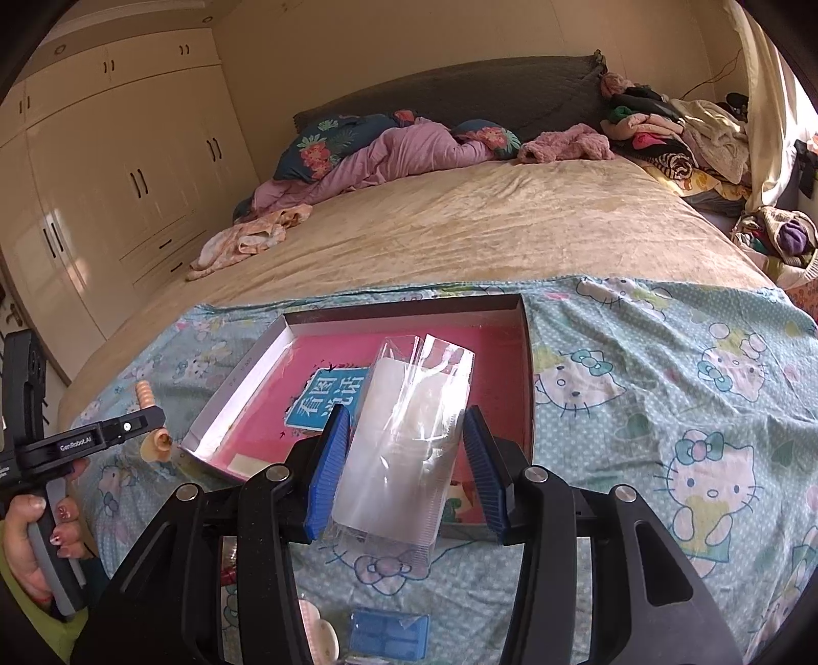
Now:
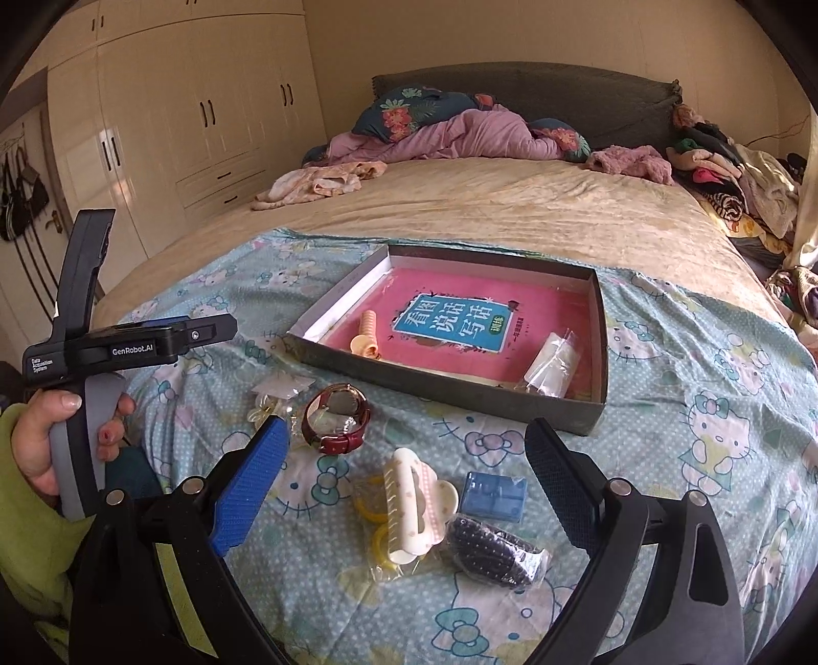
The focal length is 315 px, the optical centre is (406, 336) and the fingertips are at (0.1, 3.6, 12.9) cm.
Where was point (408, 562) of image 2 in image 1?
out of view
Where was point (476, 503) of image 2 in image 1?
[364, 645]
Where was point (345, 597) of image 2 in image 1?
out of view
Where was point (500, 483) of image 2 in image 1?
[388, 625]
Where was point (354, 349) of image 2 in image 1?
[244, 456]
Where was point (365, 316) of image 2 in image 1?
[261, 409]
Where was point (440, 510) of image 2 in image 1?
[323, 652]
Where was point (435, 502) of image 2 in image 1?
[317, 643]
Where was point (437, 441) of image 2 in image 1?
[325, 567]
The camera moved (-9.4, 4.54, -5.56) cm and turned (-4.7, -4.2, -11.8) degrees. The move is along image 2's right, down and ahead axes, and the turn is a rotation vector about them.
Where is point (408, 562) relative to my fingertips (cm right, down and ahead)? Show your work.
In image 1: out of view, so can't triangulate
Depth by eye ≈ 15.8 cm
Right of the camera ≈ 0.1 cm
Down from the camera ≈ 14.0 cm
From the fingertips = (right, down, depth) − fingertips = (0.1, 14.0, 15.8) − (0.1, 3.6, 12.9) = (0.0, 10.4, 2.9) cm
Between the fingers? no
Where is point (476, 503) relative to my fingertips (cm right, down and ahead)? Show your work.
In image 1: (364, 645)
Lens distortion: too large to triangulate
Depth by eye ≈ 17.9 cm
Right of the camera ≈ 4.6 cm
Down from the camera ≈ 10.8 cm
From the fingertips = (right, down, depth) − fingertips = (4.6, 10.8, 17.9) − (0.1, 3.6, 12.9) = (4.5, 7.2, 5.0) cm
Between the fingers? no
